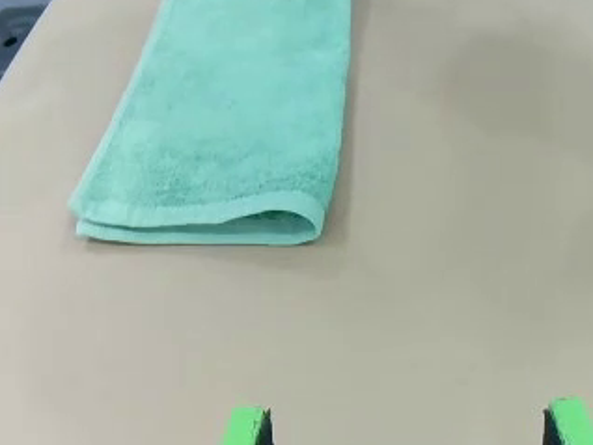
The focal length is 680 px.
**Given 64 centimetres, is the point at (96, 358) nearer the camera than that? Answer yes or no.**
yes

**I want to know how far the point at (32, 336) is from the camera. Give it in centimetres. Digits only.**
40

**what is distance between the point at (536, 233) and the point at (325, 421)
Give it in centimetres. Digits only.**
18

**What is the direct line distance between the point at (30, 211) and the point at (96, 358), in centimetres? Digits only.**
14

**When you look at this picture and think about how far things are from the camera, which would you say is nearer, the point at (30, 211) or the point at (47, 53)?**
point at (30, 211)

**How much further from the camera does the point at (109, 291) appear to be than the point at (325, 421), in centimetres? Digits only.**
7

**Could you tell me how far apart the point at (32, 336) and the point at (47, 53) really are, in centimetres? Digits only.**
29

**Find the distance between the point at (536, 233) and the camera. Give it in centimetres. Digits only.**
41

